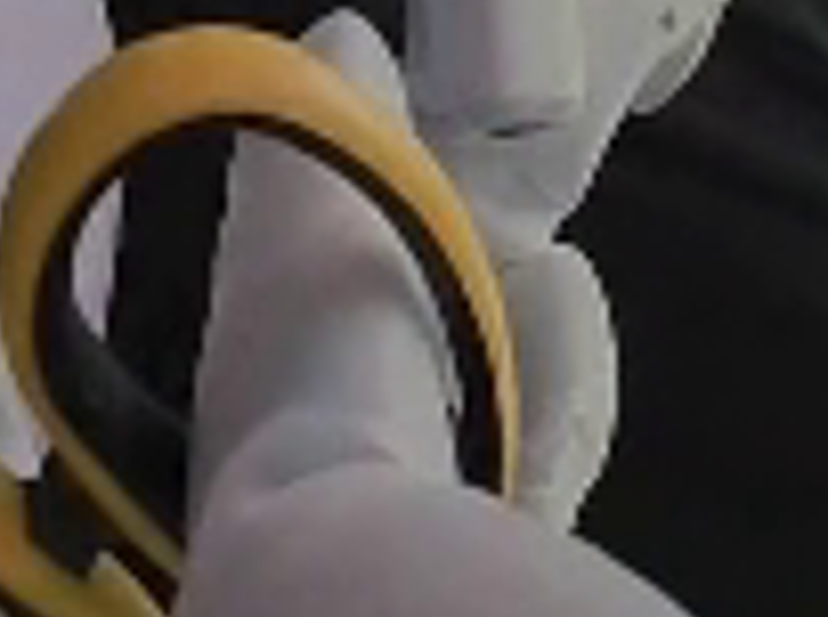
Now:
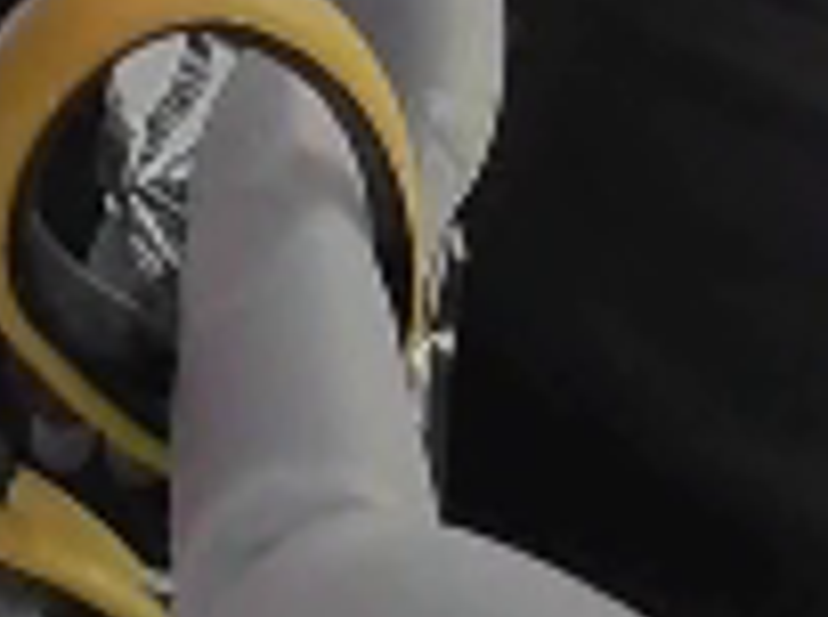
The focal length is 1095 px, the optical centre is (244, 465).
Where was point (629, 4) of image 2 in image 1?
[715, 257]
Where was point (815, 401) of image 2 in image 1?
out of view
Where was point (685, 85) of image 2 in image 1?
[770, 334]
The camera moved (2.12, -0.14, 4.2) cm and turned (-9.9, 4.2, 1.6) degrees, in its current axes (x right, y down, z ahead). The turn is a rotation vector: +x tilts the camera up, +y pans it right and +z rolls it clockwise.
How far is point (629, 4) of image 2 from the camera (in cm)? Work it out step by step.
In image 1: (715, 257)
Lens distortion: too large to triangulate
Depth by eye ≈ 108.7 cm
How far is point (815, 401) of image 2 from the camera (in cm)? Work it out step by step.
In image 1: out of view, so can't triangulate
Depth by eye ≈ 105.5 cm
